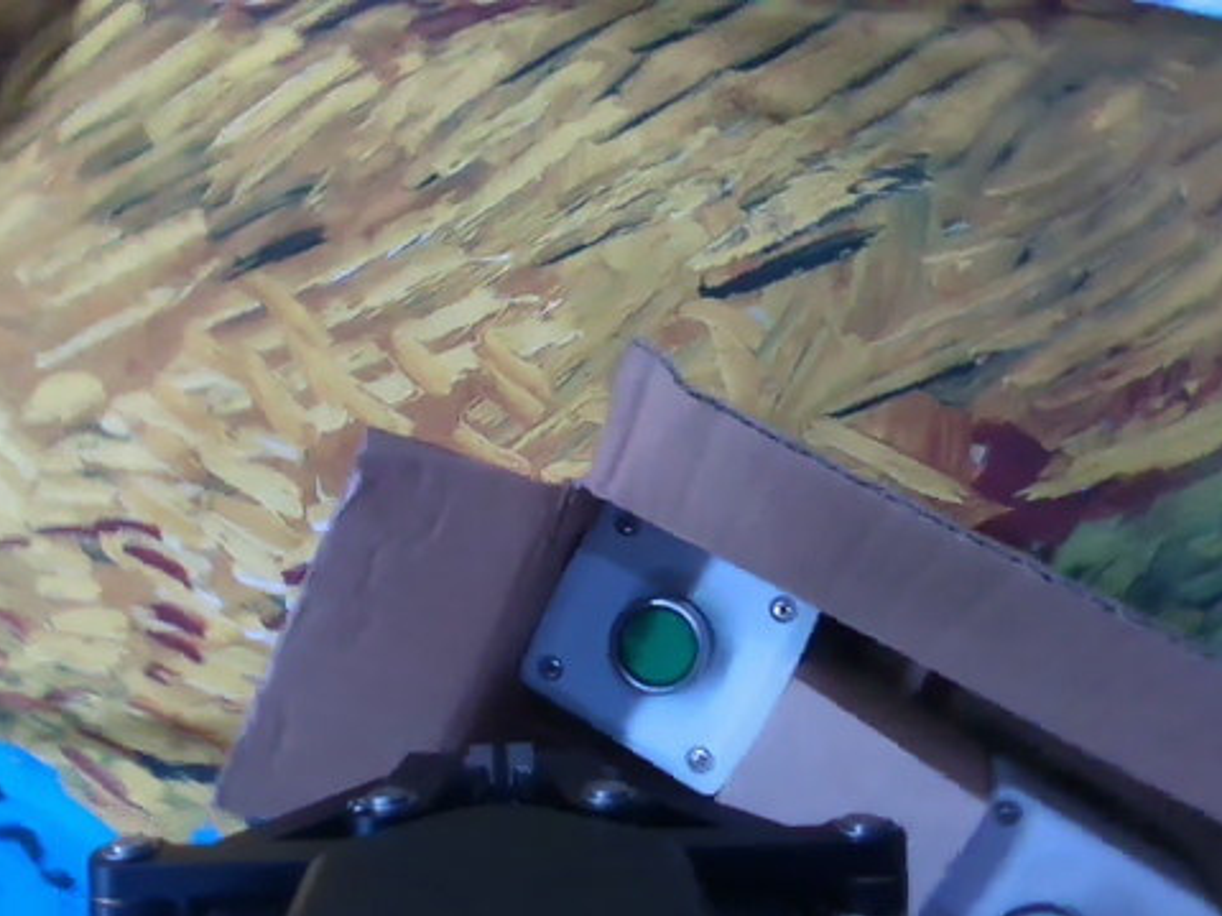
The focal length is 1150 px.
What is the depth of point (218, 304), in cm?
47.3
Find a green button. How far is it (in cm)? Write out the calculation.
Pixel: (659, 641)
Endpoints: (658, 600), (658, 690)
Size in the image = 690 - 600 = 90 px
Real size ≈ 2.7 cm
Depth = focal length · real size / size in the image = 1150 · 2.7 / 90 = 34.5 cm
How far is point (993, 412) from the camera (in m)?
0.41
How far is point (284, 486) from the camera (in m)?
0.47
